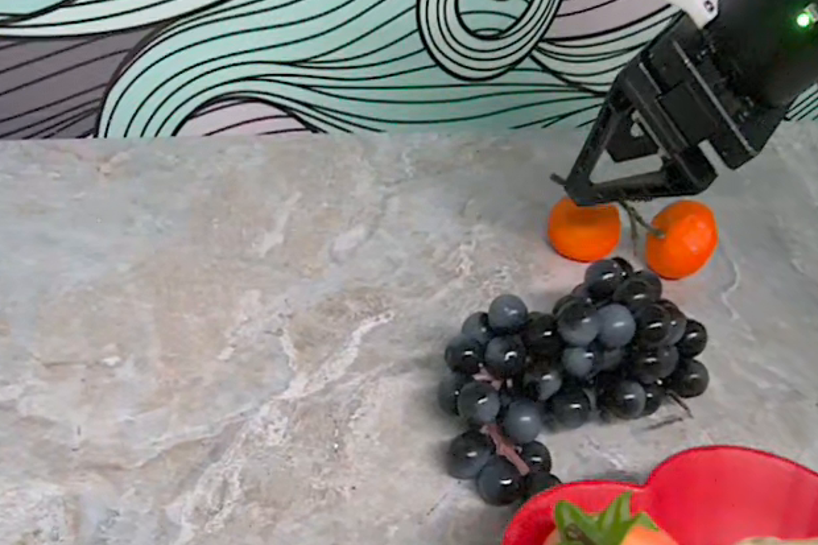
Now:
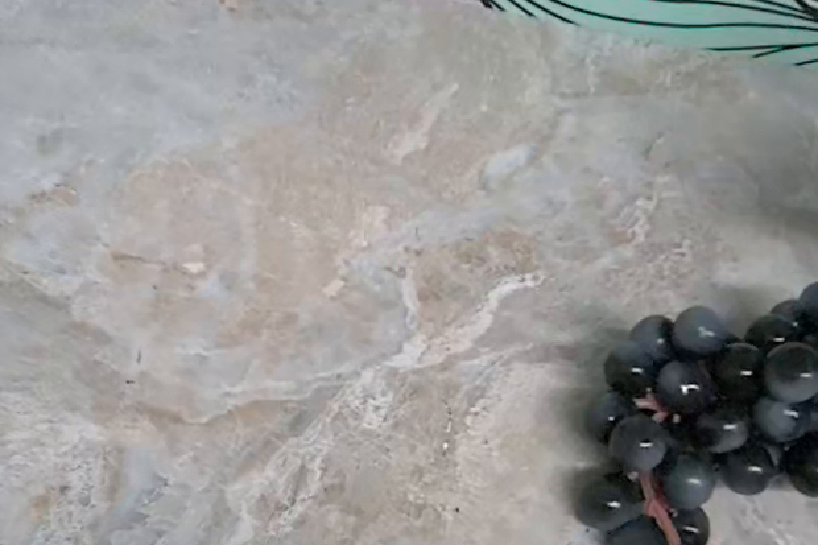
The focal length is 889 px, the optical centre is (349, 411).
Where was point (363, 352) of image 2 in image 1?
[258, 394]
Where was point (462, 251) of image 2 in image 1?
[325, 308]
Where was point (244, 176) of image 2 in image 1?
[140, 289]
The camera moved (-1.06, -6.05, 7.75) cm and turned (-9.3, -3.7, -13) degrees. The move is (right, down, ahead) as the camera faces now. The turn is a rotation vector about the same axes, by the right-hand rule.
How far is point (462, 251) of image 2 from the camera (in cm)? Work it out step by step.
Same point in image 1: (325, 308)
Lens distortion: small, but non-square pixels can throw off triangulation
Estimated depth ≈ 38.3 cm
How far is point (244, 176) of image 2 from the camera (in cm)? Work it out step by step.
Same point in image 1: (140, 289)
Lens distortion: small, but non-square pixels can throw off triangulation
Estimated depth ≈ 37.7 cm
